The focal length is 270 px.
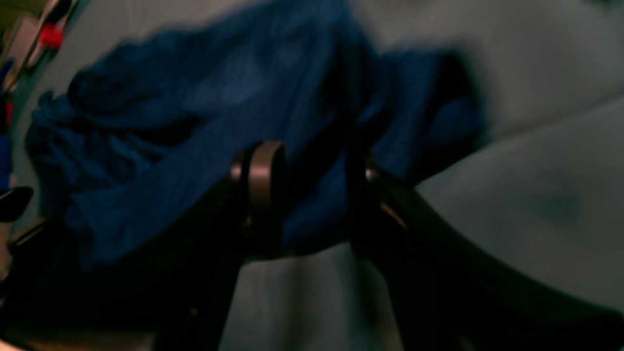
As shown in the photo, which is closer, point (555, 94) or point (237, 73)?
point (555, 94)

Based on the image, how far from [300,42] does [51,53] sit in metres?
0.511

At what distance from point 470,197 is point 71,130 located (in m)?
0.439

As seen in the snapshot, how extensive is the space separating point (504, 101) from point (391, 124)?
0.053 m

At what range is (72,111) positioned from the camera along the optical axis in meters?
0.324

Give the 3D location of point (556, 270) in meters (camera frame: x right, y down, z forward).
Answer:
(0.102, 0.040, 0.111)

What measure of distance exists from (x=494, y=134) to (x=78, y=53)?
52.0 cm

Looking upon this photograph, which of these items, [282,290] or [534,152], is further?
[282,290]

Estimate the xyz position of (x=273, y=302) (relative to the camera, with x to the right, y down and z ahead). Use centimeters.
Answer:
(-2.6, 8.3, 17.5)

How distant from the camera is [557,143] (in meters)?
0.116

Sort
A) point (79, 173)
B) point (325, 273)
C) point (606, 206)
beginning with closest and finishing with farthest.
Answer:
1. point (606, 206)
2. point (325, 273)
3. point (79, 173)

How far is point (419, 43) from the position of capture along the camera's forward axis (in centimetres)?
15.0

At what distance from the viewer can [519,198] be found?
12.0 centimetres

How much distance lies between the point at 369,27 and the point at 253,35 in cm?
9.0

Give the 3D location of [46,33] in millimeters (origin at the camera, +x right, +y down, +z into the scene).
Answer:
(-439, -235, 430)

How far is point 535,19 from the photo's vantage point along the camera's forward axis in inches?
4.95

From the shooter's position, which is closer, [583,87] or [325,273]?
[583,87]

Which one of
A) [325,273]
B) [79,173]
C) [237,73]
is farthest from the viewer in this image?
[79,173]

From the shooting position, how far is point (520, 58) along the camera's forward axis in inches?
4.99

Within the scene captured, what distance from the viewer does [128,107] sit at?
0.897 ft

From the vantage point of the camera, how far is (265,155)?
0.297ft

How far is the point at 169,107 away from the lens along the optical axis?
0.242m

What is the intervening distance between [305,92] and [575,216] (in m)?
0.142
